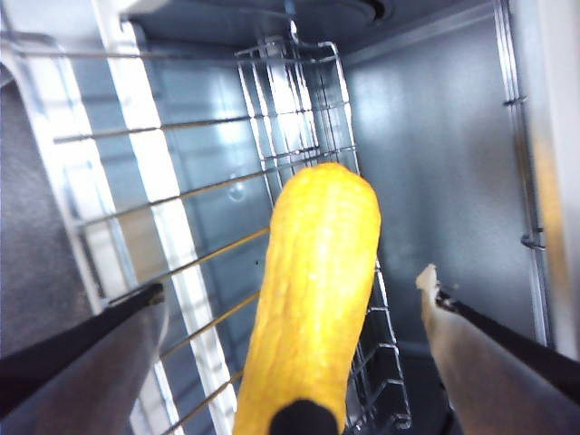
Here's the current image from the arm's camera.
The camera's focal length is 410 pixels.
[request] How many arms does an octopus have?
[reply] An octopus has eight arms.
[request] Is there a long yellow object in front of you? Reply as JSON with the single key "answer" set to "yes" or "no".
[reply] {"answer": "yes"}
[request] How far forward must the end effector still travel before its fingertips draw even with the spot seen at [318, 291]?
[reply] 0.9 centimetres
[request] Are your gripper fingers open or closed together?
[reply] Open
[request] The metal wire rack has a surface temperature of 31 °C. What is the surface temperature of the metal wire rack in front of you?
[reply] The metal wire rack's surface temperature is 31 °C.
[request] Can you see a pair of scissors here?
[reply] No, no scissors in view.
